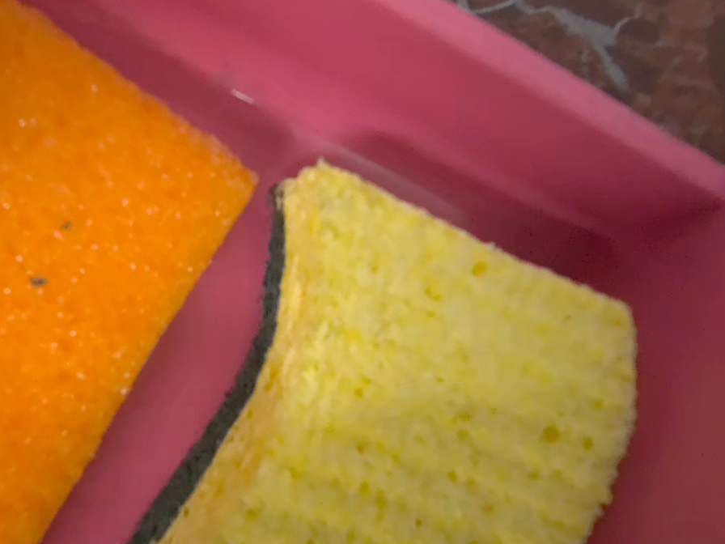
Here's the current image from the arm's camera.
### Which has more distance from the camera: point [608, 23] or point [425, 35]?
point [608, 23]

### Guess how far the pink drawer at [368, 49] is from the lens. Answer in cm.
9.9

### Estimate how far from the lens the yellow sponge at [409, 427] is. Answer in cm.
9.5

